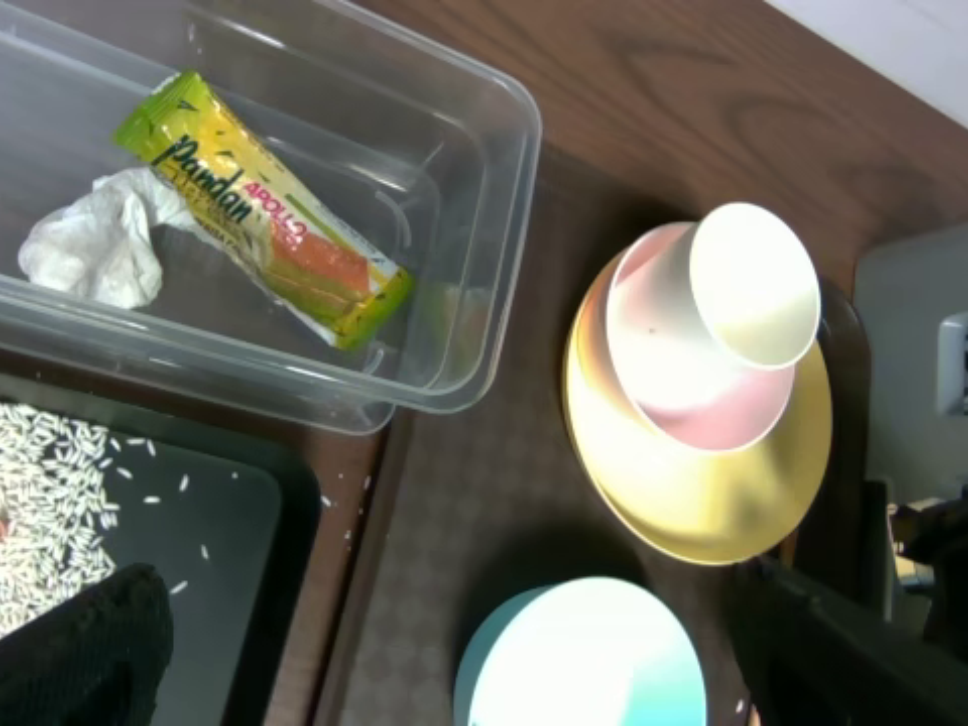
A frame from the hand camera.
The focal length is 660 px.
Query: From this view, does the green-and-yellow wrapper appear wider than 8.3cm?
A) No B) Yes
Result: A
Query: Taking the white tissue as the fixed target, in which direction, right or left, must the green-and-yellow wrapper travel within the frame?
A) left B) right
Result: A
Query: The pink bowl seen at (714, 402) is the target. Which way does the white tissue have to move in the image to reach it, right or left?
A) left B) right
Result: B
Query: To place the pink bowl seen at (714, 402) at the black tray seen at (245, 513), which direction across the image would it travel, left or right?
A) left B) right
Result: A
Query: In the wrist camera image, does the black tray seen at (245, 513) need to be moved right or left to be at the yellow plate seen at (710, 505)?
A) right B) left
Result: A
